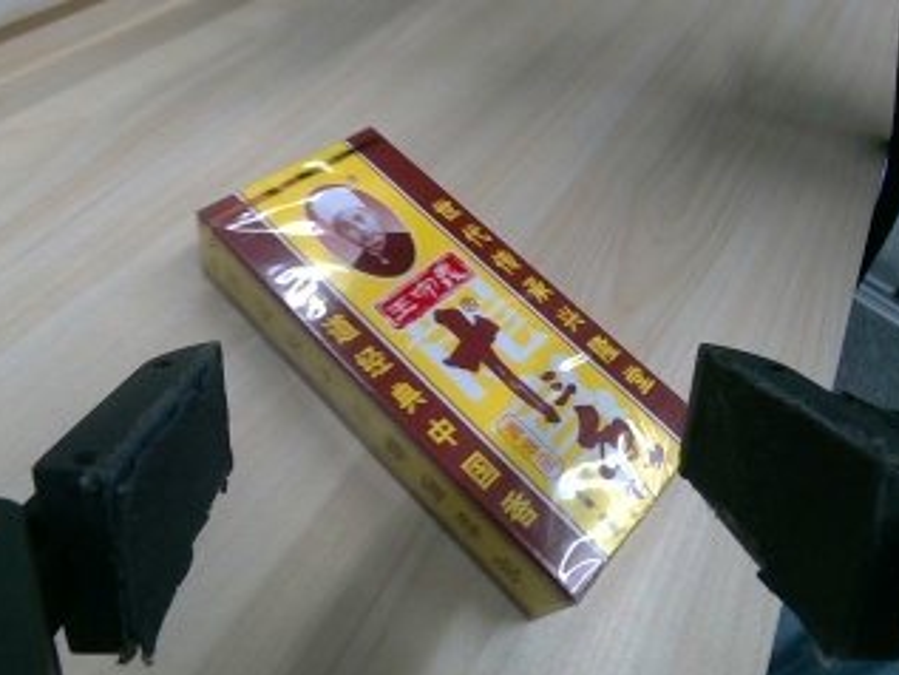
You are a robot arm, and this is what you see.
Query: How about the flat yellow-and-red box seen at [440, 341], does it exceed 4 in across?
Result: No.
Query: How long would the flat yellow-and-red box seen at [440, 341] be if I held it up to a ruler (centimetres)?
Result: 11.9 cm.
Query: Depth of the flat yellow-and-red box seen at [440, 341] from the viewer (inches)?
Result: 5.6 in.
